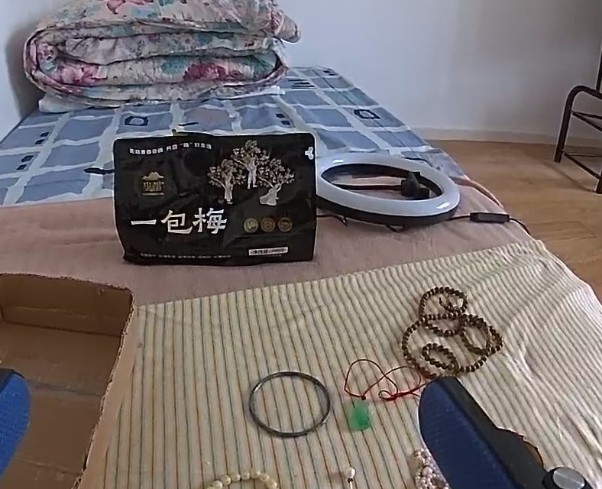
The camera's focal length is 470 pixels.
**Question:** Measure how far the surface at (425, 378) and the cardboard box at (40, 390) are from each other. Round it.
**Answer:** 35 cm.

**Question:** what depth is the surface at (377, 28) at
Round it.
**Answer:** 172 cm.

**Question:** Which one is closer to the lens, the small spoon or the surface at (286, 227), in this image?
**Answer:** Not found.

